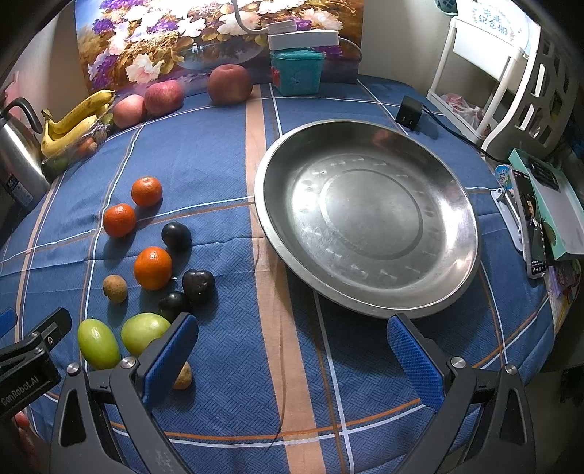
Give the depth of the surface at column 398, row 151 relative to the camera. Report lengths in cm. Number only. 24.5
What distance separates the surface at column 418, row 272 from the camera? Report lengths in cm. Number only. 18.7
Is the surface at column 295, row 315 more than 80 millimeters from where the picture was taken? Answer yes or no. yes
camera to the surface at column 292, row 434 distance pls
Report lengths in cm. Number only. 12.6
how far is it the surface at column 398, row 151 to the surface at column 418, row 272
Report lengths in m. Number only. 0.161
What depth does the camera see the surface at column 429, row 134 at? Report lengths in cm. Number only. 30.1
